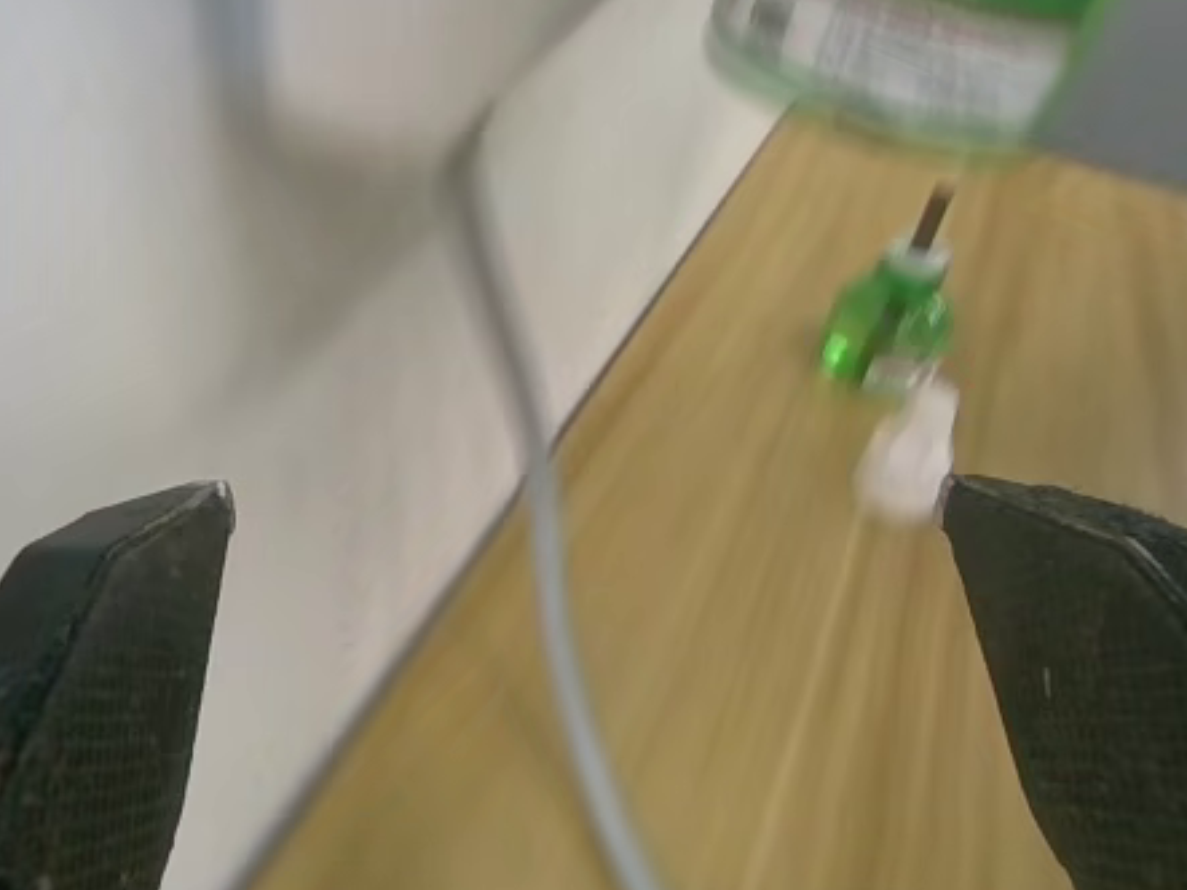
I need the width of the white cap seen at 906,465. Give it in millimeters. 24
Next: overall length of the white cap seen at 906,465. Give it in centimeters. 4.5
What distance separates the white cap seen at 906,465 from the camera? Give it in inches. 12.7
